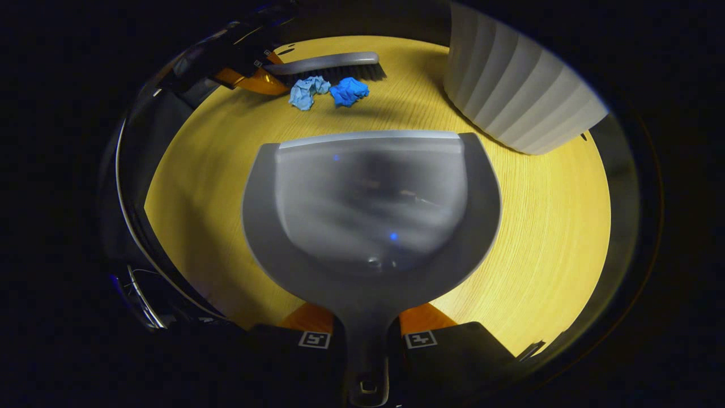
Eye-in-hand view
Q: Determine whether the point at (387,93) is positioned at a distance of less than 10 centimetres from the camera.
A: no
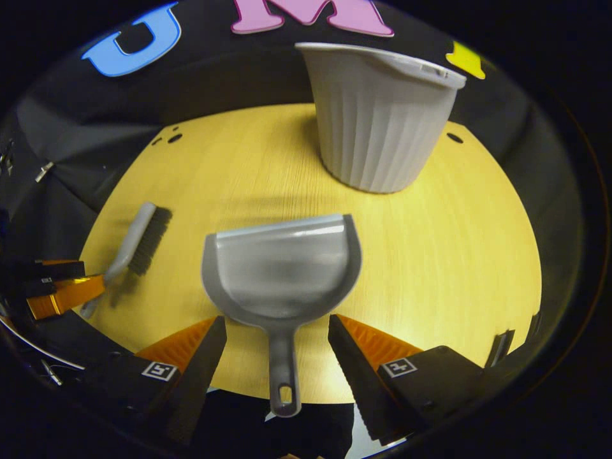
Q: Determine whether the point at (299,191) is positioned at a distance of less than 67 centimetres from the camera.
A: yes
